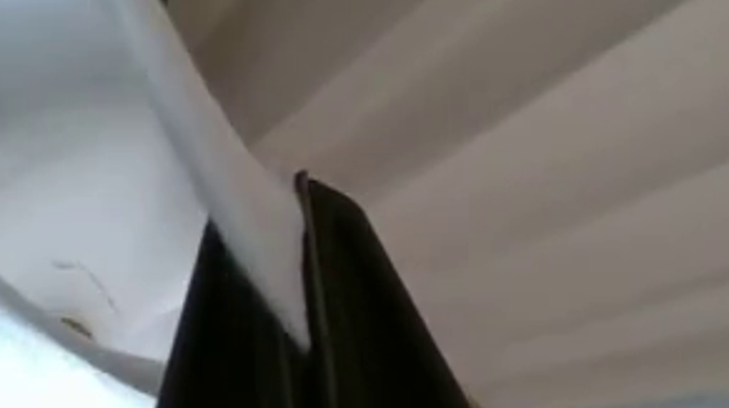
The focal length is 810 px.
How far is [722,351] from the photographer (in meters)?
1.17

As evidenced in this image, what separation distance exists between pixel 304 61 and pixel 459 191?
10.02 inches

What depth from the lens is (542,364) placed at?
4.496 feet

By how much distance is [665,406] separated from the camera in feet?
4.34

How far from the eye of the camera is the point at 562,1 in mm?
699

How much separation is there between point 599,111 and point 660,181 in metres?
0.13

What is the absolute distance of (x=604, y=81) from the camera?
74.7 cm

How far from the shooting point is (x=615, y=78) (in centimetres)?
74.2

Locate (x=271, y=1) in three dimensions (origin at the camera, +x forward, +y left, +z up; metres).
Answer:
(0.822, 0.093, 0.202)

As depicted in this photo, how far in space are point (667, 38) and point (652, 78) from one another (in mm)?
54

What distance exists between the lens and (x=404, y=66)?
82.5 cm

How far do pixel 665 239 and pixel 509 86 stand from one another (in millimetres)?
299

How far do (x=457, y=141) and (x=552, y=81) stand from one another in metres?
0.15

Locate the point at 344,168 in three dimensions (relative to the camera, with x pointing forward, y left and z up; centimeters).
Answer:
(101.9, 2.6, 4.1)

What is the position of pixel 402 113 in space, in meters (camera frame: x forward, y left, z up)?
(0.893, -0.038, 0.094)

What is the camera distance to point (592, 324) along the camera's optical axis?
120.6 cm

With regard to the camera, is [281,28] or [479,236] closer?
[281,28]

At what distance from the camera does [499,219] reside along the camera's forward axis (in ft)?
3.34

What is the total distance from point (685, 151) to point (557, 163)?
0.12 metres
